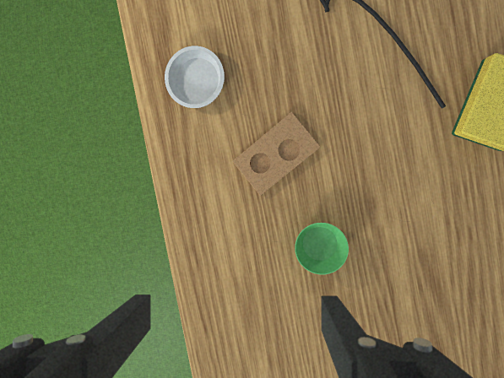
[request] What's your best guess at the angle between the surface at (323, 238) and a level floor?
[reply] 0 deg
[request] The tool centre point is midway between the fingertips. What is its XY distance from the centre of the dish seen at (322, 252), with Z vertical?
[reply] 7.4 cm
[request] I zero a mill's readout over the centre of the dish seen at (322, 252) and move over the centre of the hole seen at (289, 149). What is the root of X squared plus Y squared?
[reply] 12.6 cm
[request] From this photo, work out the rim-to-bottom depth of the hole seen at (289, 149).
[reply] 0.5 cm
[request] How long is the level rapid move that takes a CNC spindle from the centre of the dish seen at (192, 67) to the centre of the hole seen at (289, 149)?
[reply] 15.0 cm
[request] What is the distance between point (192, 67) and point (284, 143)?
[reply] 15.6 cm
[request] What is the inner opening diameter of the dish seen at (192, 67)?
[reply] 6.8 cm
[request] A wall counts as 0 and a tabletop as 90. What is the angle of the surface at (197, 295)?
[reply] 90 deg
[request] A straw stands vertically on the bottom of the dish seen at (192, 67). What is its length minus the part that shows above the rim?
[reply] 1.3 cm
